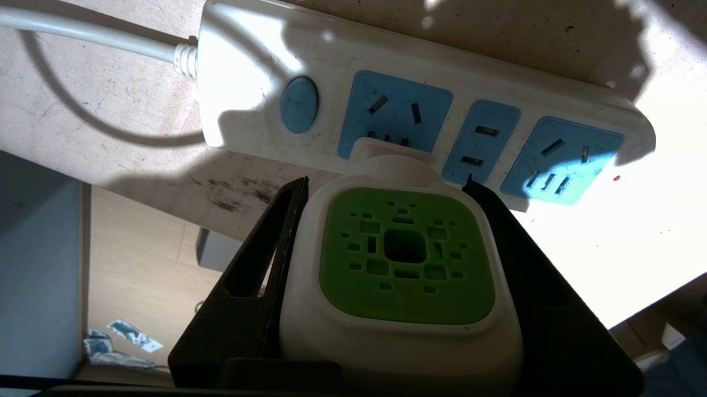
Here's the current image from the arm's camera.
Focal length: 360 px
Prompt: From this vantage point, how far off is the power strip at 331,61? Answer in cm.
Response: 11.9 centimeters

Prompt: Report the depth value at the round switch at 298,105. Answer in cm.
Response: 12.7 centimeters

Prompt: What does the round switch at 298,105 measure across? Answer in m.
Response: 0.014 meters

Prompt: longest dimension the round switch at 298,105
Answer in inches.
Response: 0.8 inches

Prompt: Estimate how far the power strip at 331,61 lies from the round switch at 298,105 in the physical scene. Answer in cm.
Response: 1.9 centimeters

